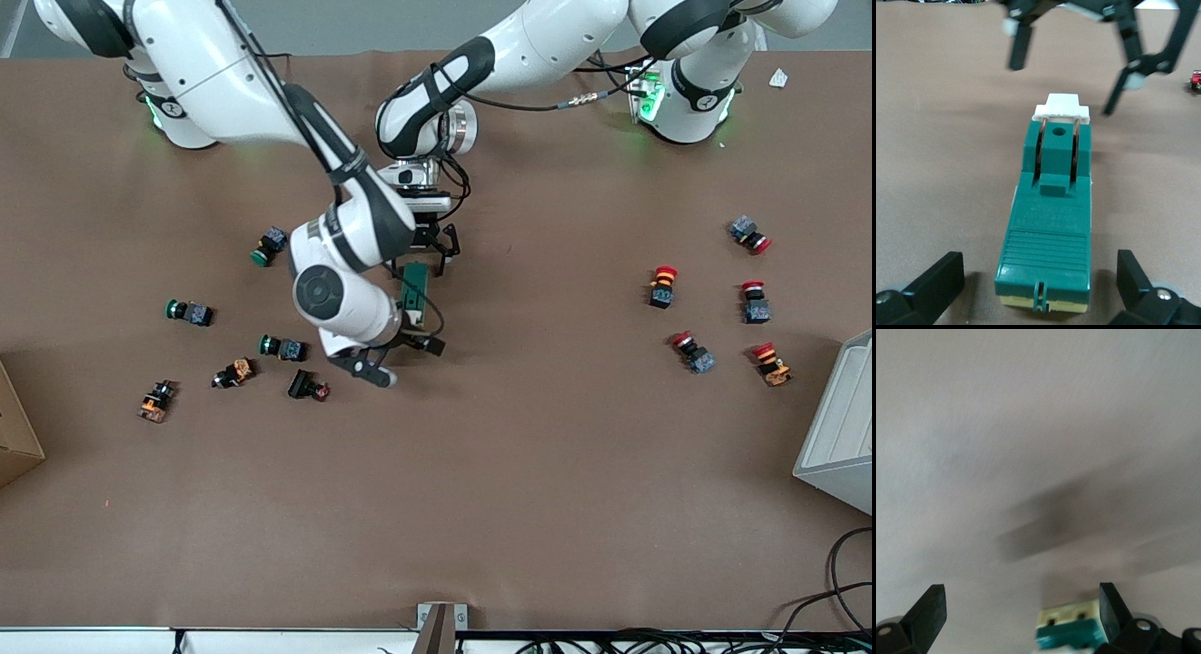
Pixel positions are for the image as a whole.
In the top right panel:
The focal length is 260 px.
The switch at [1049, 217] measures 4.3 centimetres across.
